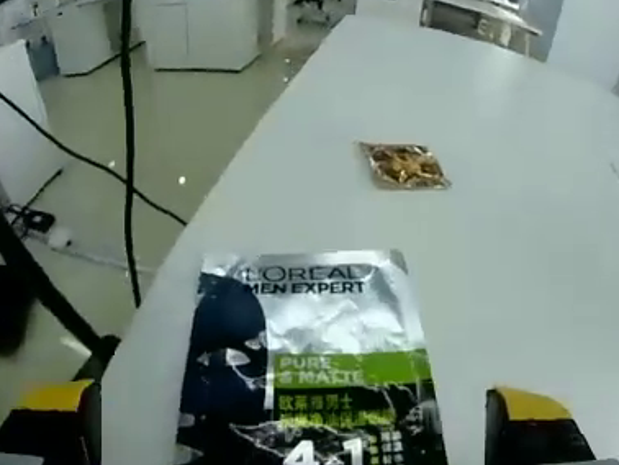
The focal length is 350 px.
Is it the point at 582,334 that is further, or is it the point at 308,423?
the point at 582,334

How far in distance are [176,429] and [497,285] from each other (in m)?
0.200

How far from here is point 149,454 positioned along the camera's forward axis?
0.395 ft

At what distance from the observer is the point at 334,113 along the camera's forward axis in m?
0.341

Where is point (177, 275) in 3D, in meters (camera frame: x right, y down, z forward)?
(-0.077, 0.026, 0.193)

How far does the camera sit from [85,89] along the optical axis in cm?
227.4

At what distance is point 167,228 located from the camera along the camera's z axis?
1.219 metres

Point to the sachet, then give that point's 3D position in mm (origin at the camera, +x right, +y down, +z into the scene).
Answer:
[310, 403], at (1, 78, 144)

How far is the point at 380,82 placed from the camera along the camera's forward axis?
16.32 inches

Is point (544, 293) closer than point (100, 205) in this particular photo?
Yes

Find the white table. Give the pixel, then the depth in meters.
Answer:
(547, 215), 0.249 meters

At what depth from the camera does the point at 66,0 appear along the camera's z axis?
2.155 metres

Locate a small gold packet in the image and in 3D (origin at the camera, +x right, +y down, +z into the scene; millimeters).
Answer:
[403, 162], at (80, -59, 283)

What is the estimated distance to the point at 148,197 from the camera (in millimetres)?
1343

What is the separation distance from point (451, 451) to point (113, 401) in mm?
163

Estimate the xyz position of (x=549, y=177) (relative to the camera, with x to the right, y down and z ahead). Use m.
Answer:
(0.247, -0.056, 0.291)

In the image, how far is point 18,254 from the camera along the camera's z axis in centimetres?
32.2

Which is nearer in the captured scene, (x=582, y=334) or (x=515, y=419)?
(x=515, y=419)

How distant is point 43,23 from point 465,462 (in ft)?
13.328

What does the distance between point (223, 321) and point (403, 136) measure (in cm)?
24.1
